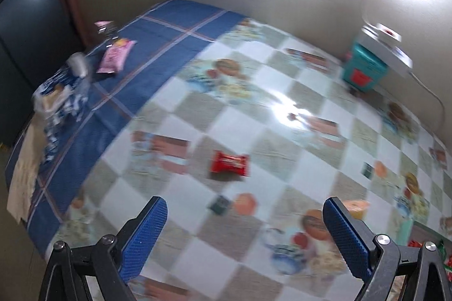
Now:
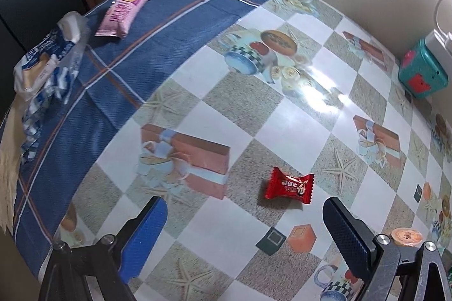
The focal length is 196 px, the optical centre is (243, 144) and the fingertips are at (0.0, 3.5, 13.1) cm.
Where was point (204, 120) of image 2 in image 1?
[172, 125]
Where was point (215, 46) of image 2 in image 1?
[180, 76]
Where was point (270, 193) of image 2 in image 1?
[214, 168]
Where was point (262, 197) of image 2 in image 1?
[210, 172]
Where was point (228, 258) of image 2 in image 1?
[189, 218]
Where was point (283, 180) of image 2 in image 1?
[222, 158]
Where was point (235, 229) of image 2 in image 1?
[193, 195]
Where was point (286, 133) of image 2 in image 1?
[228, 129]
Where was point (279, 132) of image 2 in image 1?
[223, 129]
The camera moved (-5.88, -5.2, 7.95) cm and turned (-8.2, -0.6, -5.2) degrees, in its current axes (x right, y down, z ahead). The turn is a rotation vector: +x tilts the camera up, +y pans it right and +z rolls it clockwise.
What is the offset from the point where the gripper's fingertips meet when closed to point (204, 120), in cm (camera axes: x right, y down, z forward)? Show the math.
Match in image 1: (172, 125)
Lens distortion: small
Without the rotation = (172, 125) rotated by (8.2, 0.6, 5.2) degrees = (176, 90)
Parallax in y = 90 − 120 = -30 px
Pixels from centre = 90 − 144 = -54 px
Depth = (focal length × move down − pixels from centre × move ahead) / parallax = (196 × (-5.2) − (-54) × 7.95) / (-30) = (-1019.2 − (-429.3)) / (-30) = -589.9 / (-30) = 19.7 cm
Right of the camera = (x − centre x) × depth / focal length = (204 − 243) × 19.7 / 196 = -3.9 cm
Down from the camera = (y − centre y) × depth / focal length = (120 − 144) × 19.7 / 196 = -2.4 cm
From the fingertips = (right, down, depth) − fingertips = (-3.9, -2.4, 19.7) − (0.0, 3.5, 13.1) = (-3.9, -5.9, 6.6) cm
Between the fingers? no
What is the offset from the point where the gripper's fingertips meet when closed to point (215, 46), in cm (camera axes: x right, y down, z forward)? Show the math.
Match in image 1: (180, 76)
Lens distortion: too large to triangulate
Estimated depth ≈ 21.8 cm
Right of the camera ≈ -3.5 cm
Down from the camera ≈ -12.1 cm
From the fingertips = (right, down, depth) − fingertips = (-3.5, -12.1, 21.8) − (0.0, 3.5, 13.1) = (-3.5, -15.6, 8.7) cm
Between the fingers? no
